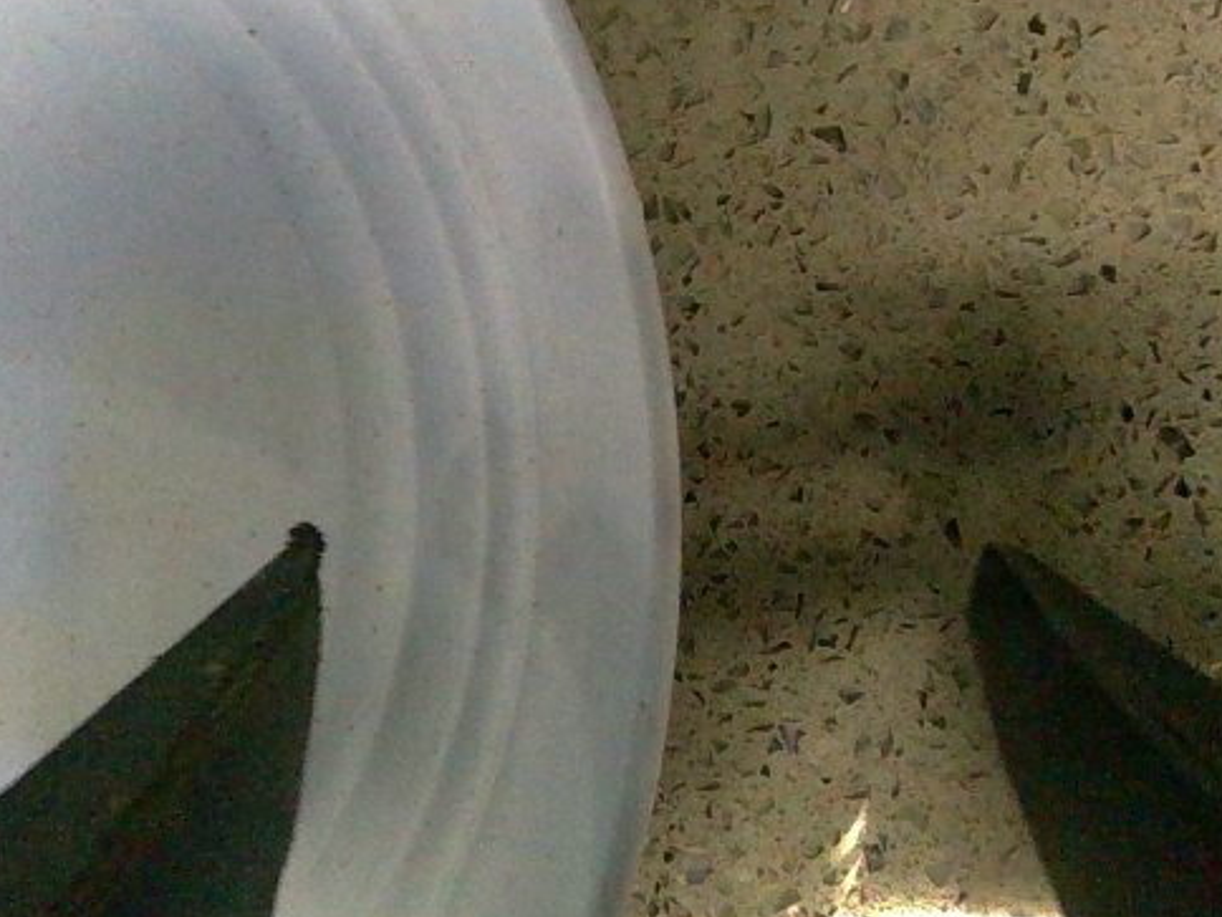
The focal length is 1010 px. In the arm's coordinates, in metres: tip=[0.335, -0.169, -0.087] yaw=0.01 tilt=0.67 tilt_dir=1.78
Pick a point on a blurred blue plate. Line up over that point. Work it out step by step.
Blurred blue plate: at (130, 236)
Where the gripper would land: (634, 573)
Gap right in the picture ≈ -0.061 m
Gap up in the picture ≈ 0.037 m
Picture right, in the arm's axes = (cos(yaw), sin(yaw)) = (cos(0.01), sin(0.01)) = (1.000, 0.010)
Picture up, in the arm's axes = (-sin(yaw), cos(yaw)) = (-0.010, 1.000)
Move = gap right × picture right + gap up × picture up = -0.061 × (1.000, 0.010) + 0.037 × (-0.010, 1.000) = (-0.061, 0.036) m
New position = tip + move = (0.335, -0.169) + (-0.061, 0.036) = (0.274, -0.133) m
Distance to move = √((-0.061)² + 0.036²) = 0.071 m
Lined up to begin with (within 0.02 m)? 0.071 ≥ 0.02, so no
